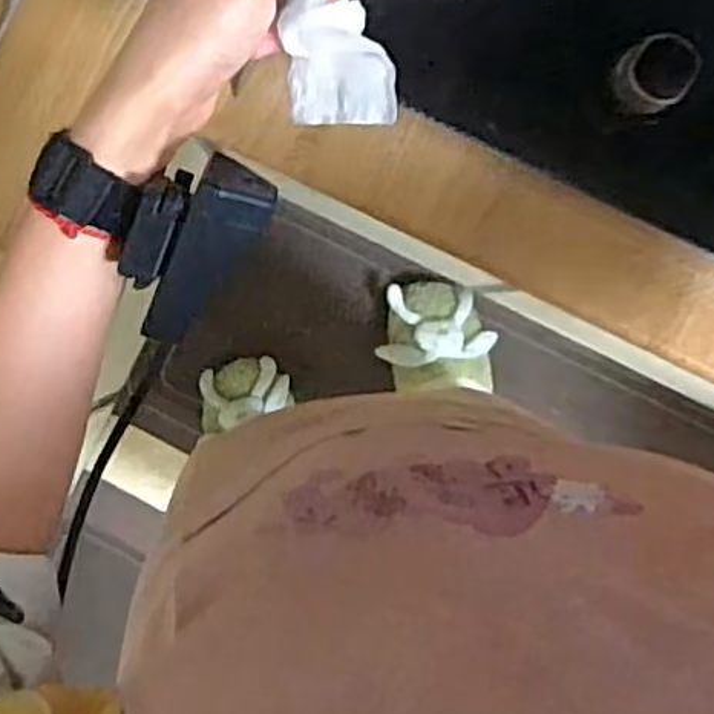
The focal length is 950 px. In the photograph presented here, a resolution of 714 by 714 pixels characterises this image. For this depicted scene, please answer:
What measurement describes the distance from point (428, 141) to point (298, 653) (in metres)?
0.376

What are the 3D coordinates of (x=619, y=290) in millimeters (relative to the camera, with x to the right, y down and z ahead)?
(157, -44, 606)

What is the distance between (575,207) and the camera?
603mm

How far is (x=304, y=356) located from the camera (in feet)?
4.421

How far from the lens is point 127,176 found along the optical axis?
0.338 meters

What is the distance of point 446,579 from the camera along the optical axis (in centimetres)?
33.6

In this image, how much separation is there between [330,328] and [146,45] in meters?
1.015

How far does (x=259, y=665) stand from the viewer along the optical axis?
11.75 inches

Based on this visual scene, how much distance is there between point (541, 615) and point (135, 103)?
21.9cm

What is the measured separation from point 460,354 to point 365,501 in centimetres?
86.8

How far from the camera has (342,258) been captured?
1306 mm

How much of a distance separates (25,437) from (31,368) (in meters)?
0.027

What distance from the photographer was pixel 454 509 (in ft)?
1.305

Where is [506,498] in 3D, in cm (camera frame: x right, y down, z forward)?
(5.9, 5.6, 41.2)

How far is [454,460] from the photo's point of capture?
45.5 cm

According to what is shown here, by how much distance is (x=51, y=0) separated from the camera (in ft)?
1.915

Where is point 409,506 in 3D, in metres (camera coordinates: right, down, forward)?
(0.019, 0.059, 0.399)

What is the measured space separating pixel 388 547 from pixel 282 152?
1.040 feet
